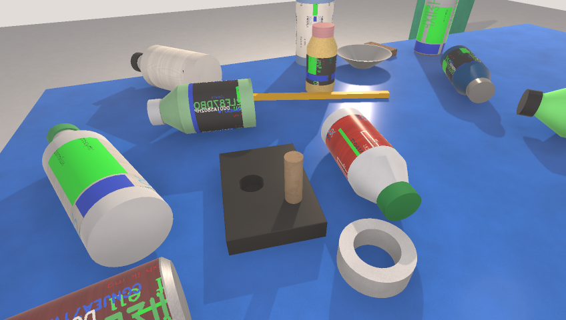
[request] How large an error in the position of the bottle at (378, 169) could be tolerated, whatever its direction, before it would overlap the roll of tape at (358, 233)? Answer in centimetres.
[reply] 0.5
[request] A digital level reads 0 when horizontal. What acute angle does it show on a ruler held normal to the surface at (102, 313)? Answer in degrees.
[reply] 79
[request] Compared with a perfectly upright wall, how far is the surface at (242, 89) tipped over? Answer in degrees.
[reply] 60
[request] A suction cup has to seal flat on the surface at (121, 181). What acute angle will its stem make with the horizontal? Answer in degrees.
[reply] 71
